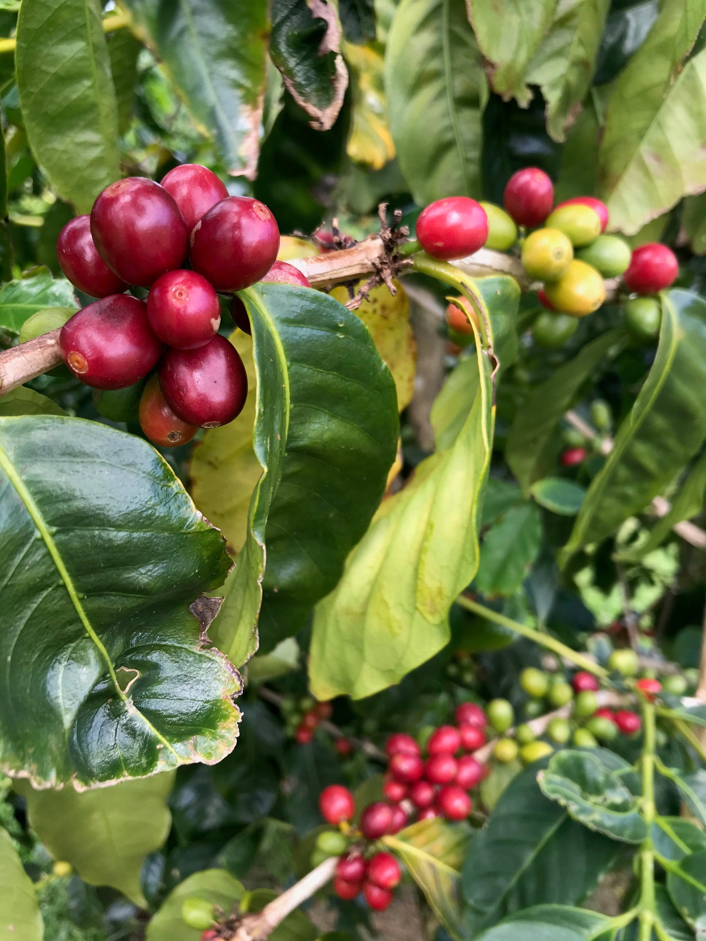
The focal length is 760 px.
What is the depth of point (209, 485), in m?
0.161
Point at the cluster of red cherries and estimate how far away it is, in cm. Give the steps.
Pixel: (175, 294)
Endpoints: (155, 440), (178, 167)
Apparent span = √((178 − 155)² + (440 − 167)²) = 274 px
True span ≈ 4.0 cm
Distance = focal length × true span ÷ apparent span = 760 × 4.0 ÷ 274 = 11.1 cm
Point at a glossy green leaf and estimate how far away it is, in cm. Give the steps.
Pixel: (410, 552)
Endpoints: (350, 695), (516, 296)
Apparent span = √((516 − 350)² + (695 − 296)²) = 432 px
True span ≈ 8.7 cm
Distance = focal length × true span ÷ apparent span = 760 × 8.7 ÷ 432 = 15.3 cm
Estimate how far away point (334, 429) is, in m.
0.132
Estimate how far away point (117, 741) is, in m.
0.108
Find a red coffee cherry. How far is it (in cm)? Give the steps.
Pixel: (139, 231)
Endpoints: (117, 181), (158, 277)
Apparent span = √((158 − 117)² + (277 − 181)²) = 104 px
True span ≈ 1.5 cm
Distance = focal length × true span ÷ apparent span = 760 × 1.5 ÷ 104 = 11.0 cm
